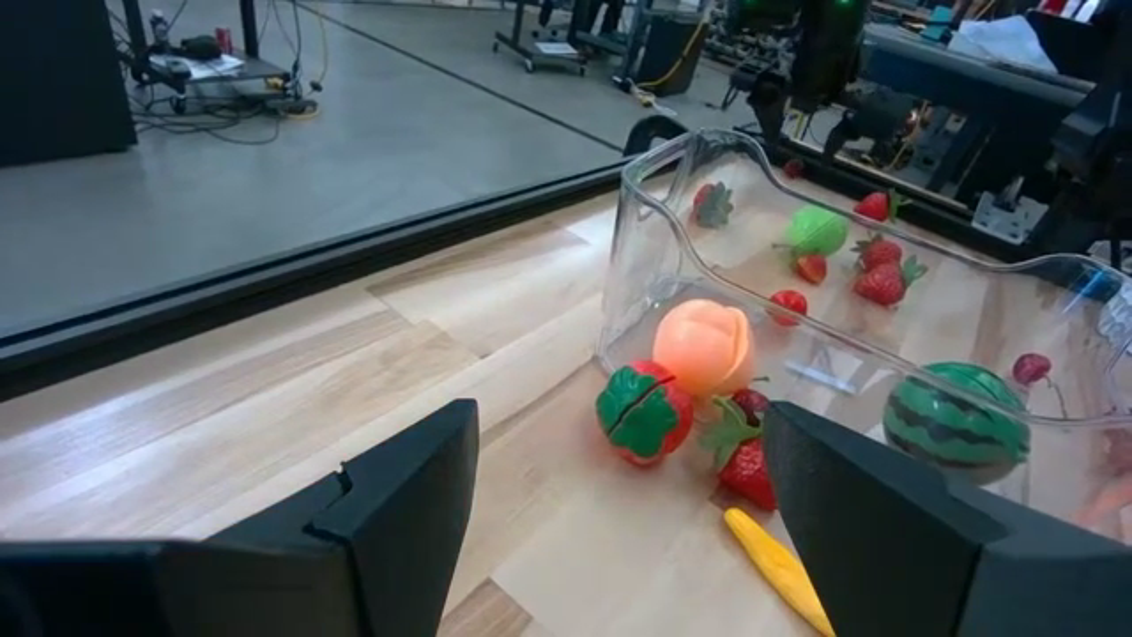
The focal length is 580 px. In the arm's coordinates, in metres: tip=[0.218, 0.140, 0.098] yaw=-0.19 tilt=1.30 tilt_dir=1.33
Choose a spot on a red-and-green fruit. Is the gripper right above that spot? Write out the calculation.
Red-and-green fruit: at (644, 413)
Where the gripper would land: below the picture
Offset right in the picture ≈ 0.042 m
Offset up in the picture ≈ 0.113 m
Picture right, in the arm's axes = (cos(yaw), sin(yaw)) = (cos(-0.19), sin(-0.19)) = (0.982, -0.189)
Picture up, in the arm's axes = (-sin(yaw), cos(yaw)) = (0.189, 0.982)
Move = offset right · picture right + offset up · picture up = 0.042 · (0.982, -0.189) + 0.113 · (0.189, 0.982) = (0.063, 0.103) m
New position = tip + move = (0.218, 0.140) + (0.063, 0.103) = (0.281, 0.243) m
Length of the move = √(0.063² + 0.103²) = 0.121 m
Lined up (within 0.02 m)? 0.121 ≥ 0.02, so no
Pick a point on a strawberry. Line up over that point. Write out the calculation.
Strawberry: at (749, 473)
Where the gripper would land: below the picture
Offset right in the picture ≈ 0.099 m
Offset up in the picture ≈ 0.104 m
Picture right, in the arm's axes = (cos(yaw), sin(yaw)) = (cos(-0.19), sin(-0.19)) = (0.982, -0.189)
Picture up, in the arm's axes = (-sin(yaw), cos(yaw)) = (0.189, 0.982)
Move = offset right · picture right + offset up · picture up = 0.099 · (0.982, -0.189) + 0.104 · (0.189, 0.982) = (0.117, 0.083) m
New position = tip + move = (0.218, 0.140) + (0.117, 0.083) = (0.335, 0.223) m
Length of the move = √(0.117² + 0.083²) = 0.143 m
Already lined up (within 0.02 m)? 0.143 ≥ 0.02, so no
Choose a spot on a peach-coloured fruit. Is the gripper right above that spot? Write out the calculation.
Peach-coloured fruit: at (704, 345)
Where the gripper would land: below the picture
Offset right in the picture ≈ 0.069 m
Offset up in the picture ≈ 0.141 m
Picture right, in the arm's axes = (cos(yaw), sin(yaw)) = (cos(-0.19), sin(-0.19)) = (0.982, -0.189)
Picture up, in the arm's axes = (-sin(yaw), cos(yaw)) = (0.189, 0.982)
Move = offset right · picture right + offset up · picture up = 0.069 · (0.982, -0.189) + 0.141 · (0.189, 0.982) = (0.094, 0.125) m
New position = tip + move = (0.218, 0.140) + (0.094, 0.125) = (0.312, 0.265) m
Length of the move = √(0.094² + 0.125²) = 0.156 m
Lined up (within 0.02 m)? 0.156 ≥ 0.02, so no
